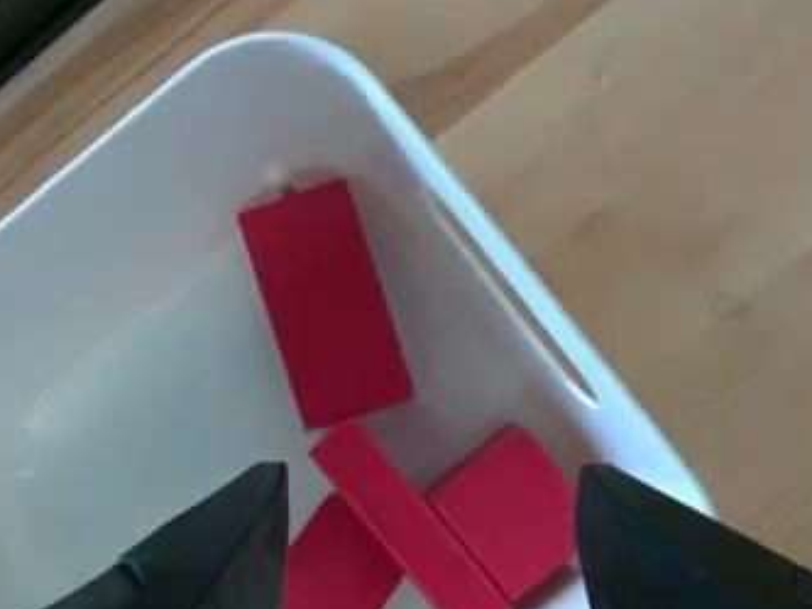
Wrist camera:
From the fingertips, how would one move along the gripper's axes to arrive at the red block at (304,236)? left: 2.8 cm; up: 1.6 cm; forward: 11.2 cm
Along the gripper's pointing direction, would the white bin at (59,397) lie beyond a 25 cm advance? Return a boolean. false
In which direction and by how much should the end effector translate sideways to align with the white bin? left: 10.1 cm
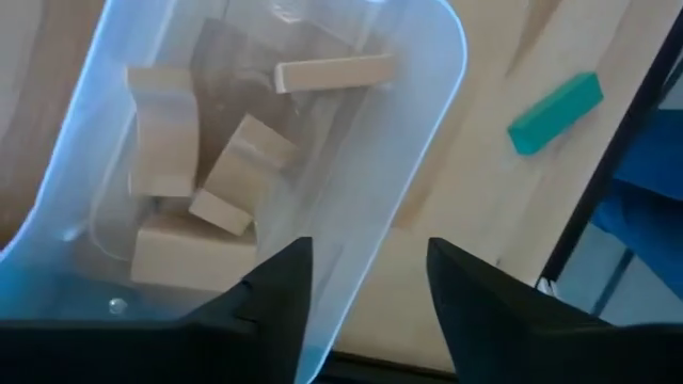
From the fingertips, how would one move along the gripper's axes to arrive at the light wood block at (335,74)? left: 1.5 cm; up: 5.3 cm; forward: 9.6 cm
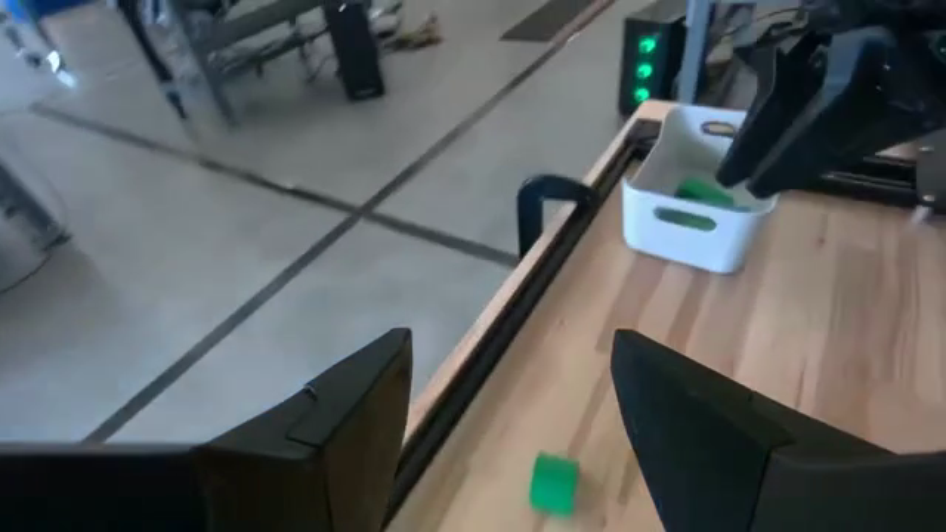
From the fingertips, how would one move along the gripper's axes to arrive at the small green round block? right: 4.3 cm; down: 20.1 cm; forward: 16.5 cm
